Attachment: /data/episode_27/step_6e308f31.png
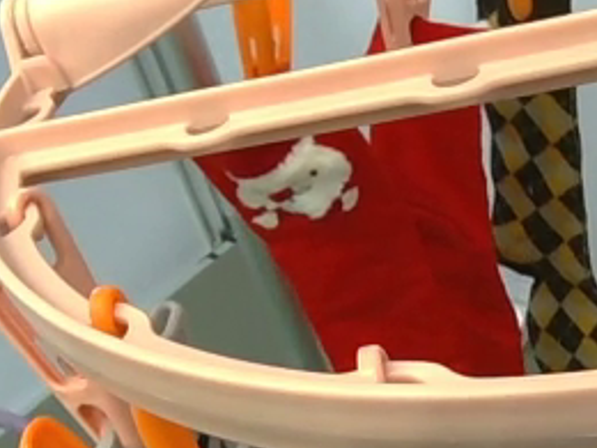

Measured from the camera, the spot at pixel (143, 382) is 5.6 in away.
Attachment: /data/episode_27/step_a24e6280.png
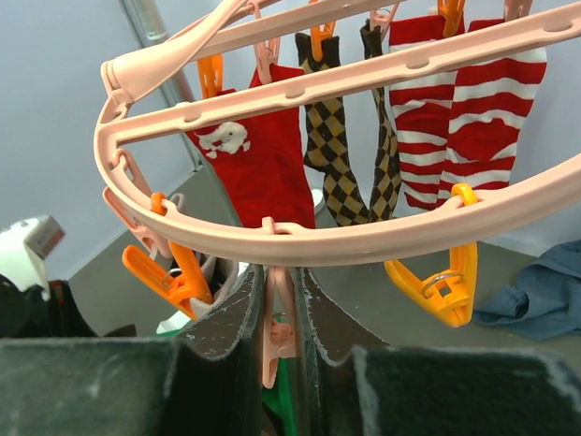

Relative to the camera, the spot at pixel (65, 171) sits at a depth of 27.7 in.
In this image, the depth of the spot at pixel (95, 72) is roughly 27.6 in.
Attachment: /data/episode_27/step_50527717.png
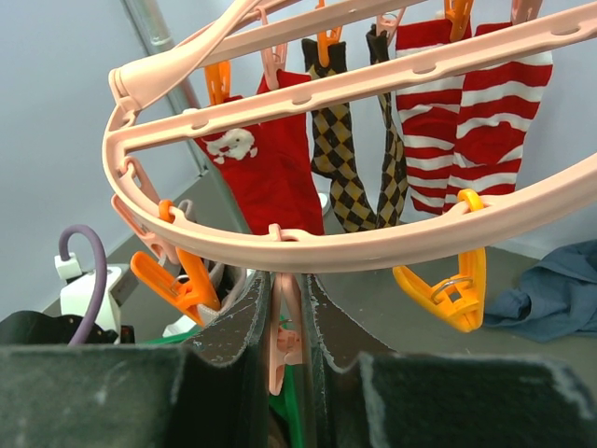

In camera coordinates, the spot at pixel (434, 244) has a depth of 4.5 in.
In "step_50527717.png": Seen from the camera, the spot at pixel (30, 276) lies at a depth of 27.1 in.
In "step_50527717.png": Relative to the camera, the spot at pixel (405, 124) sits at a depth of 15.2 in.
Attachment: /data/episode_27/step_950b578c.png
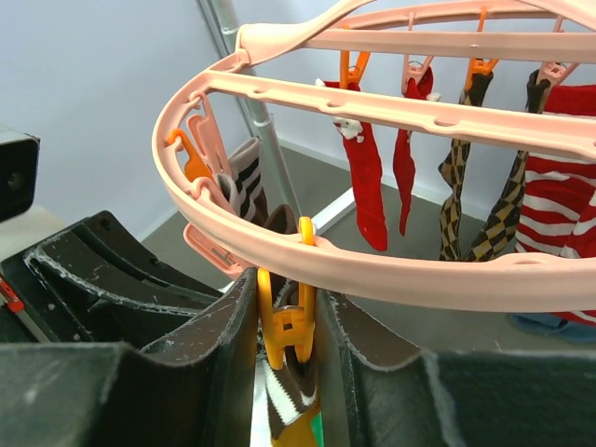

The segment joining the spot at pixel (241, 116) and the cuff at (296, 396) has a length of 33.8 in.
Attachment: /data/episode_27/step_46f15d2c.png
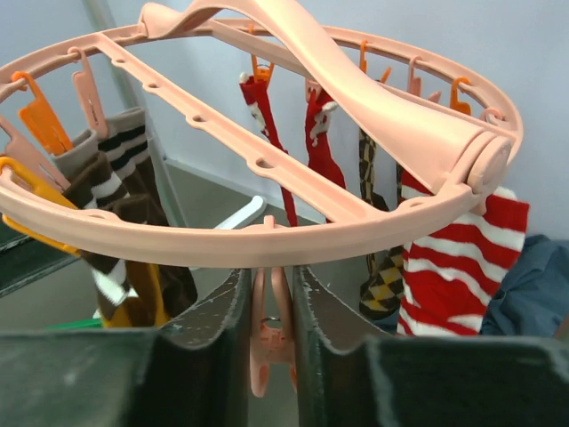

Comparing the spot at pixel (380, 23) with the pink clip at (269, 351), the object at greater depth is the spot at pixel (380, 23).
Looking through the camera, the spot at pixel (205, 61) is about 25.4 in away.
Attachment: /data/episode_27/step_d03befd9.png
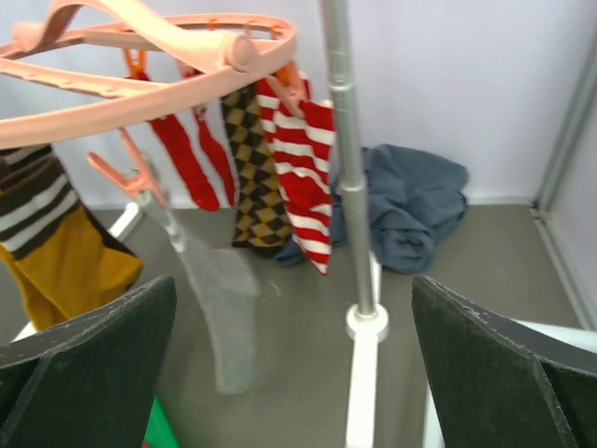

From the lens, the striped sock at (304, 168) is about 16.3 in away.
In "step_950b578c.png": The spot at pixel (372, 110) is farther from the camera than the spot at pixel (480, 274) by 3.6 in.
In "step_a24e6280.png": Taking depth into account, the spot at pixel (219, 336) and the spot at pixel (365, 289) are 19.4 in apart.
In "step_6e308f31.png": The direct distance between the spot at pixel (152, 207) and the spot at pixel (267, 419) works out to 32.5 in.
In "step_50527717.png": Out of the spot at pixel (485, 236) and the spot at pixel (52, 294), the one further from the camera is the spot at pixel (52, 294).
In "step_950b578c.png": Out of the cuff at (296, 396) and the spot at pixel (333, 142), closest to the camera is the cuff at (296, 396).
